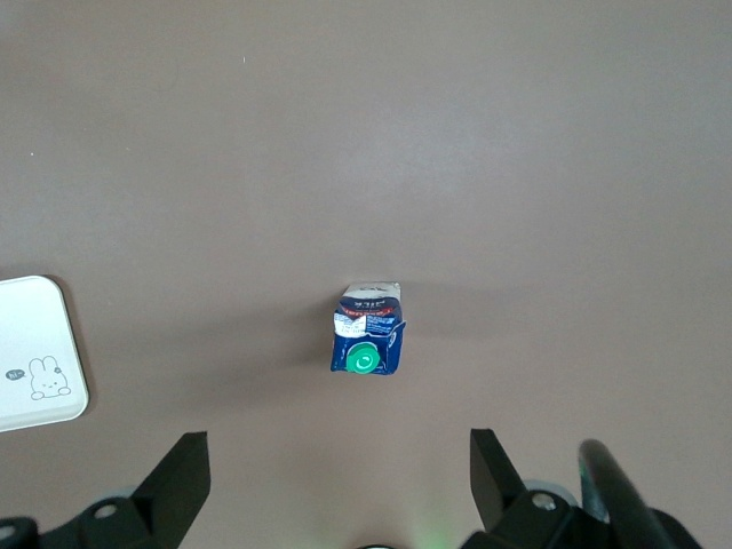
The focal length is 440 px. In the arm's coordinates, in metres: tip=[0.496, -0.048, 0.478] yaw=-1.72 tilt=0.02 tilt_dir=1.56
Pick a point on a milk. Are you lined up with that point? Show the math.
Milk: at (368, 332)
Where the gripper would land: (363, 278)
Gap right in the image ≈ 0.009 m
Gap up in the image ≈ -0.031 m
Image right, in the arm's axes = (cos(yaw), sin(yaw)) = (cos(-1.72), sin(-1.72)) = (-0.149, -0.989)
Image up, in the arm's axes = (-sin(yaw), cos(yaw)) = (0.989, -0.149)
Move = gap right × image right + gap up × image up = 0.009 × (-0.149, -0.989) + (-0.031) × (0.989, -0.149) = (-0.032, -0.004) m
Target = tip + move = (0.496, -0.048) + (-0.032, -0.004) = (0.464, -0.052) m
Distance to move = √((-0.032)² + (-0.004)²) = 0.032 m
Lined up (within 0.02 m)? 0.032 ≥ 0.02, so no
